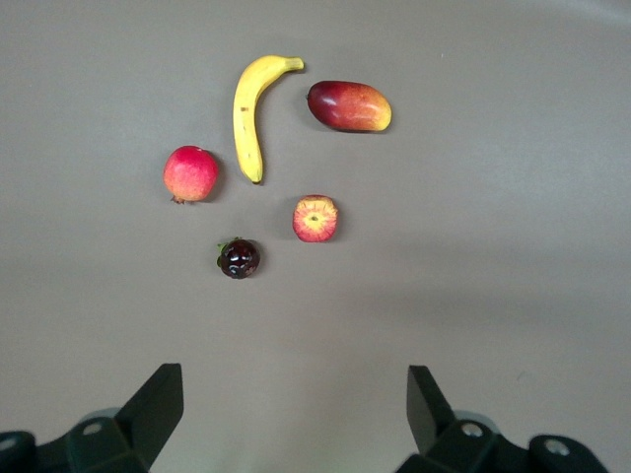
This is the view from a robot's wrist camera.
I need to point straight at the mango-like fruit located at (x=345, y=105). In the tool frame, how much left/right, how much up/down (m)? It's 0.047 m right and 0.216 m up.
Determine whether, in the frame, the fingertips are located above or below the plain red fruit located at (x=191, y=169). In the frame, the fingertips are below the plain red fruit located at (x=191, y=169).
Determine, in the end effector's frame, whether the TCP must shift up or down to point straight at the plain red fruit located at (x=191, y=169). Go up.
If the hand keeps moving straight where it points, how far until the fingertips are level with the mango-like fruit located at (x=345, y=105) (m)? Close to 0.382 m.
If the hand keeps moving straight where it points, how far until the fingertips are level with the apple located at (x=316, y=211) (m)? Close to 0.382 m.
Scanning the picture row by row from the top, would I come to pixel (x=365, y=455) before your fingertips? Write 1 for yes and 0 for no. 0.
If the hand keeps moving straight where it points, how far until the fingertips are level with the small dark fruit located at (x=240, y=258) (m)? Close to 0.404 m.
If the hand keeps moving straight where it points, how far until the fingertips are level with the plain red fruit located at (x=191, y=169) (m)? Close to 0.382 m.
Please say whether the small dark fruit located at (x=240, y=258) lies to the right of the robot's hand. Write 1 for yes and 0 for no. 0
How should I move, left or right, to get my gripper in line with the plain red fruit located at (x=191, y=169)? I'm going with left.
